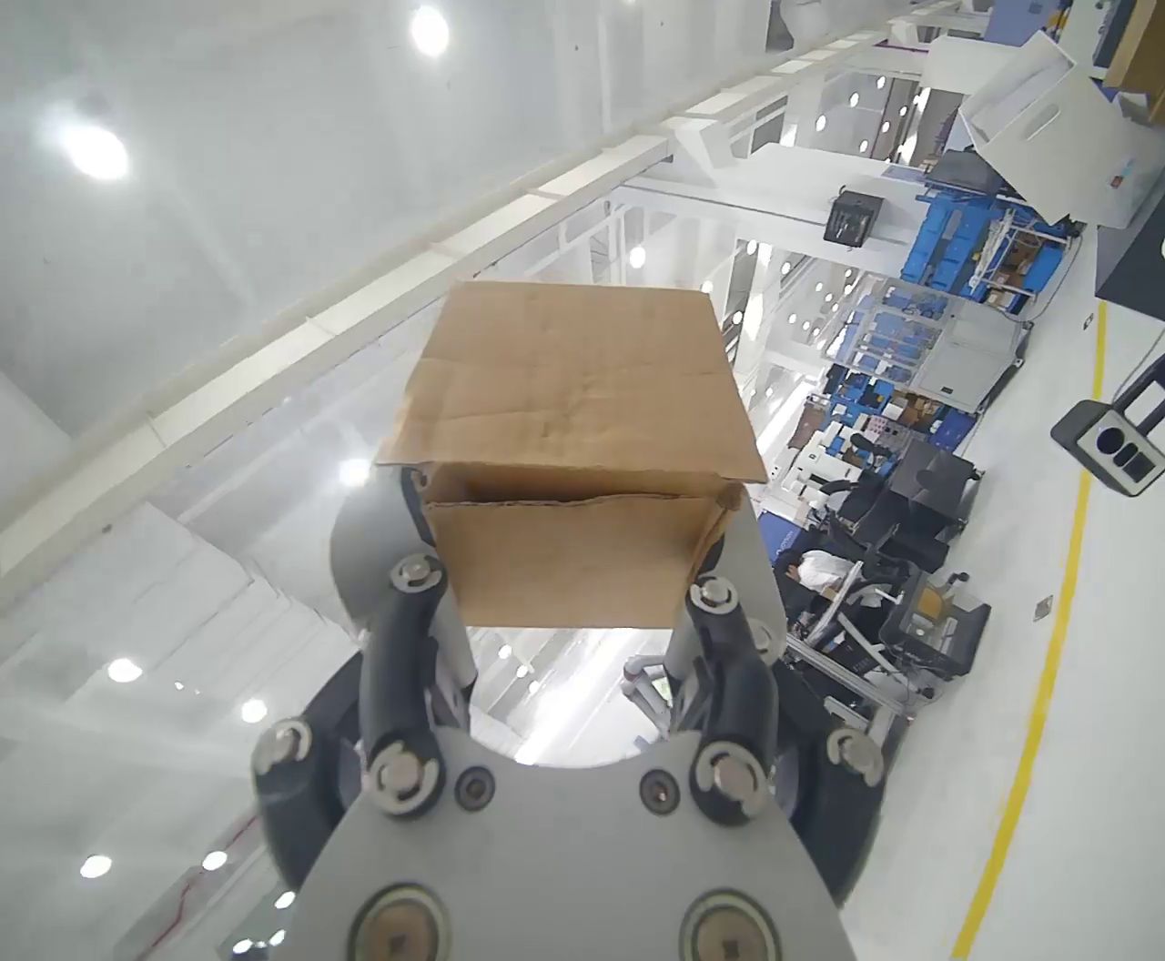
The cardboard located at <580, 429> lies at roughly 100 millimeters from the camera.
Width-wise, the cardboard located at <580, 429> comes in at 86 millimeters.
